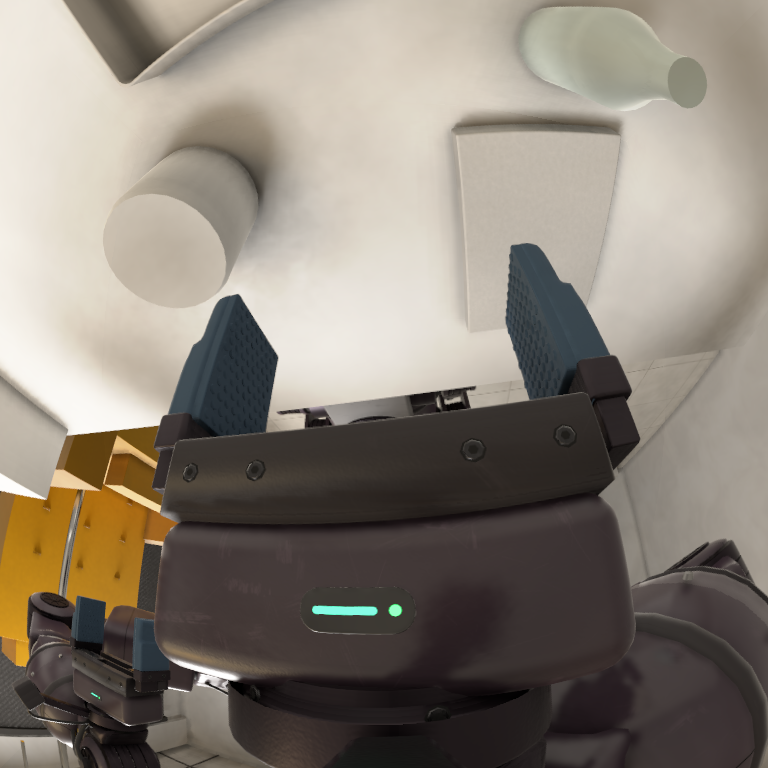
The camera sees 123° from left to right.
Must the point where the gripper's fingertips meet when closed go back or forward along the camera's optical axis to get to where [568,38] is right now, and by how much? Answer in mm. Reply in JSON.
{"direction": "back", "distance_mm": 20}

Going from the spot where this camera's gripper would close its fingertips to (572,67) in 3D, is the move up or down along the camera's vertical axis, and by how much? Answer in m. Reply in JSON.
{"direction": "up", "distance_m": 0.142}

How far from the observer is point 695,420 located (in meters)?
1.89

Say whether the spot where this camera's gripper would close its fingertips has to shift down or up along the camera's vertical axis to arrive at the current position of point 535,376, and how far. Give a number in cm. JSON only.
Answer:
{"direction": "down", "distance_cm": 2.7}

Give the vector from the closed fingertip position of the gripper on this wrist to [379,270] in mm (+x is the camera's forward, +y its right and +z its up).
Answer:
(213, -2, 83)

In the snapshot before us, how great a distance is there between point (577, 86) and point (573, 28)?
3.8cm

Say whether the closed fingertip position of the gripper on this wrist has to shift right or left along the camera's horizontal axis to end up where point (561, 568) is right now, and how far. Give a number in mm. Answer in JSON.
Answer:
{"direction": "right", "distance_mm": 30}

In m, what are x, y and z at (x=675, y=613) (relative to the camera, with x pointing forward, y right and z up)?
(0.076, 0.100, -0.079)

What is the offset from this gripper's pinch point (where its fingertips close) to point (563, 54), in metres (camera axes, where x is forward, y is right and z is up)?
(-0.009, 0.101, 0.152)

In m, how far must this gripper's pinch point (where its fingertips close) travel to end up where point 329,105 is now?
0.20

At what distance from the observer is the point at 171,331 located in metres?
0.39

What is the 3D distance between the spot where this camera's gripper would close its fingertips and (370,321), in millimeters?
275

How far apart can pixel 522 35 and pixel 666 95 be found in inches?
5.24

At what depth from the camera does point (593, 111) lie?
7.70 inches

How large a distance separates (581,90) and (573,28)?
0.131 ft

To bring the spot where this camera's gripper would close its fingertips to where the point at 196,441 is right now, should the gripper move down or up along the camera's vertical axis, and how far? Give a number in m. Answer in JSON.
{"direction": "down", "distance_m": 0.042}

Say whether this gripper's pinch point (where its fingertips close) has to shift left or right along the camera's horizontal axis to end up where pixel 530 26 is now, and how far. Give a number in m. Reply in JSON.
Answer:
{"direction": "right", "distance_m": 0.099}

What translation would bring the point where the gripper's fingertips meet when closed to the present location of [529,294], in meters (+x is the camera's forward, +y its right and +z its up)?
(-0.031, 0.044, -0.003)

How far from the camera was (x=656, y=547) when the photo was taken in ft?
7.72

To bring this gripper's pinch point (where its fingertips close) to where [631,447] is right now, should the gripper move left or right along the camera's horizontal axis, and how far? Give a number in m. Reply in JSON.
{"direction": "right", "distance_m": 0.056}
